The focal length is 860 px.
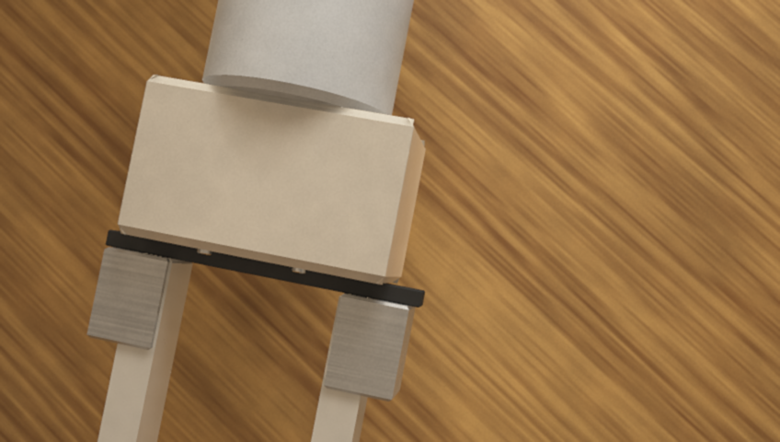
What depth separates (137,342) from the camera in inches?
11.93

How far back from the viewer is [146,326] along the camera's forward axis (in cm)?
30.3

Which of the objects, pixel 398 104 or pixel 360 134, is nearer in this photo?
pixel 360 134

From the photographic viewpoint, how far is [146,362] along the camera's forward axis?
30.4cm

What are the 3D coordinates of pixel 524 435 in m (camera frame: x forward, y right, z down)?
(0.442, 0.069, 0.110)

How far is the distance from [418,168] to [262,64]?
0.235 feet

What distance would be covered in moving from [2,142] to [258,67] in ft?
0.82

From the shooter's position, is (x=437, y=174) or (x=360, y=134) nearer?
(x=360, y=134)

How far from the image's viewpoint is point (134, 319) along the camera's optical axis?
30.4 centimetres

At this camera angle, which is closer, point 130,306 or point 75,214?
point 130,306

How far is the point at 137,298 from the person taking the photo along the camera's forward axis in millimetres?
304

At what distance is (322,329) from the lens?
0.45 meters

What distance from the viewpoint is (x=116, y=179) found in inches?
18.21

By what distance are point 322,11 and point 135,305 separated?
12.2 centimetres

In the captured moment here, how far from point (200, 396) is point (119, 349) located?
0.15 m

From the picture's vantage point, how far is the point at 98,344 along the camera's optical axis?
17.68 inches

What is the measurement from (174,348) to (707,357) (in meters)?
0.28

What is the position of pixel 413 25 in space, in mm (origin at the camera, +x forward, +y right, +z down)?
(476, 13, -108)

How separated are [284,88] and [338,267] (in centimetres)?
6.1

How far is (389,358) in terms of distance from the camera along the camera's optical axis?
0.958 ft

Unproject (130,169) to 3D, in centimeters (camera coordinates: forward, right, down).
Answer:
(29.4, -8.9, -1.8)
